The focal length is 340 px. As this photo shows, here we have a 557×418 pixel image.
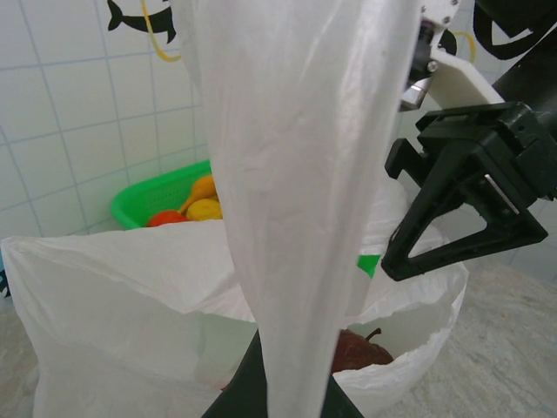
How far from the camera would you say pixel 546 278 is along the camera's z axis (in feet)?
1.999

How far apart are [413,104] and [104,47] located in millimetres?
436

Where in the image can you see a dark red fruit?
(359, 348)

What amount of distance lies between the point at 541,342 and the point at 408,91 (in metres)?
0.451

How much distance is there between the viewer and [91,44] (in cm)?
44.1

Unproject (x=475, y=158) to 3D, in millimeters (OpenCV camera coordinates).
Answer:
(93, -25, 159)

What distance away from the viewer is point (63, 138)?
460 millimetres

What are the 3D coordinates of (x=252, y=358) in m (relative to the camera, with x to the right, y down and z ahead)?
(-0.005, 0.029, 0.067)

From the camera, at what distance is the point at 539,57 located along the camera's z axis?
189mm

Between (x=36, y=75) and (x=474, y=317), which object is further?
(x=474, y=317)

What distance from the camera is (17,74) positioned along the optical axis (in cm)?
39.6

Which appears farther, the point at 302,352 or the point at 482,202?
the point at 482,202

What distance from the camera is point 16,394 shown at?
0.352 meters

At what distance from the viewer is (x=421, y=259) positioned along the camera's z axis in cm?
18.9

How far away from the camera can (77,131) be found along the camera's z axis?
47.0 cm

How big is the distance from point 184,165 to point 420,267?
52.4 cm

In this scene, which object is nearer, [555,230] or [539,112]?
[539,112]

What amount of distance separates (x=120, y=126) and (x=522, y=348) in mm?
639
